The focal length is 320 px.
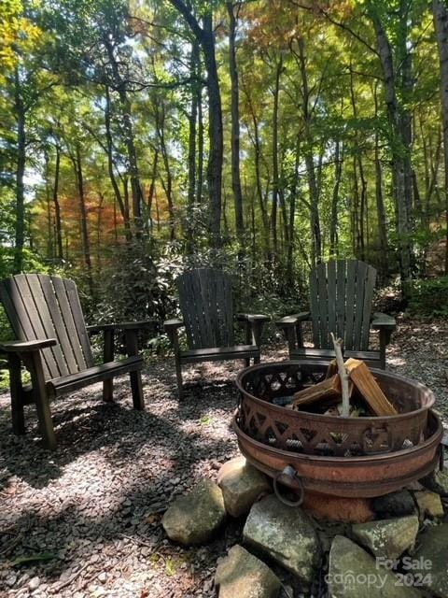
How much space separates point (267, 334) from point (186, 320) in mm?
1762

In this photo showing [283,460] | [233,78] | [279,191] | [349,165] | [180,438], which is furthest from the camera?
[349,165]

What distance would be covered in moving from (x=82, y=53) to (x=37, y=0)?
91cm

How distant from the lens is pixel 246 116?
31.1 ft

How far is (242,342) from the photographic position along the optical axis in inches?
166

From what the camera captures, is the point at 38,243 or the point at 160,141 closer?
the point at 160,141

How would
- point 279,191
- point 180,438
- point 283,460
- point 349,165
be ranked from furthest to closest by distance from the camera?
point 349,165, point 279,191, point 180,438, point 283,460

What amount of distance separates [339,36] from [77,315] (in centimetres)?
736

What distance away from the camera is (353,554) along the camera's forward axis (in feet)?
3.31

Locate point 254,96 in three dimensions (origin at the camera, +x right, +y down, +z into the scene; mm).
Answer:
(828, -5518, 8719)

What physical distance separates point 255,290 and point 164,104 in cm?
777

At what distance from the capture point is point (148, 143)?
10.2 meters

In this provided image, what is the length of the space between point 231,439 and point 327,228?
10953 millimetres

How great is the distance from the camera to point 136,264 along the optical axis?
4.43 m

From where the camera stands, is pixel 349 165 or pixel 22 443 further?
pixel 349 165

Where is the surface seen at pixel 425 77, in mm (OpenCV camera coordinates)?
(3647, -4019, 5789)

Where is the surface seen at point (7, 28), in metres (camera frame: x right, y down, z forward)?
(-2.56, -3.19, 3.76)

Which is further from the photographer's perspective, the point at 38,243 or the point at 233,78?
the point at 38,243

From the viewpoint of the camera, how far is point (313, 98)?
8.53m

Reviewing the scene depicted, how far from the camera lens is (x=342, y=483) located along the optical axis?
1.07 metres

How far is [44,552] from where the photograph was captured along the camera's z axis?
1188 millimetres

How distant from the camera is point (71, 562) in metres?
1.15

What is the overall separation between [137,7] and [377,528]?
1003 cm
